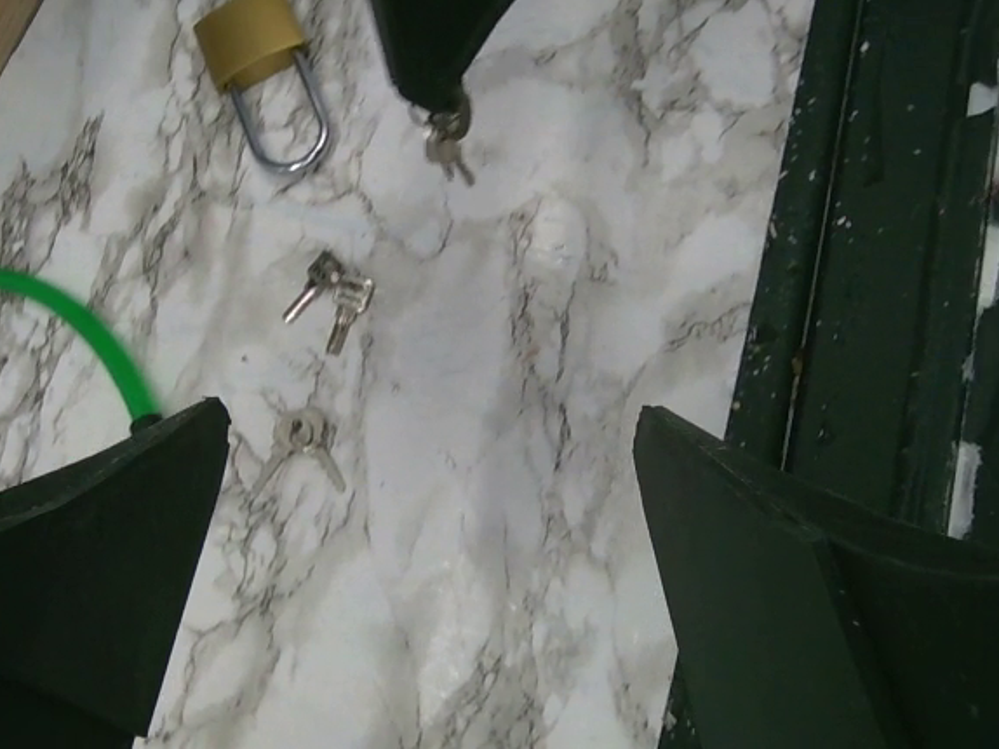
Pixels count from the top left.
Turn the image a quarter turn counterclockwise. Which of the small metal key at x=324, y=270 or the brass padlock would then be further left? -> The brass padlock
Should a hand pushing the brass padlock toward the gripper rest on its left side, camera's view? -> Yes
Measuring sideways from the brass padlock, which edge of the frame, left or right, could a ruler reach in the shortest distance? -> Left
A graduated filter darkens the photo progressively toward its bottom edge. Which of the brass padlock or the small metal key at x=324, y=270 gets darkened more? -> The small metal key
